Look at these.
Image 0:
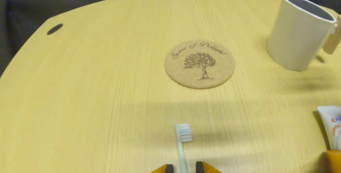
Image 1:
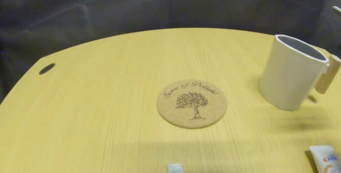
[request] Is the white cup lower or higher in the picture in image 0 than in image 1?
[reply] Higher.
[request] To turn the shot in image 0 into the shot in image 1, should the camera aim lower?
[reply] No.
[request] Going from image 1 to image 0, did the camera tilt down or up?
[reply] Down.
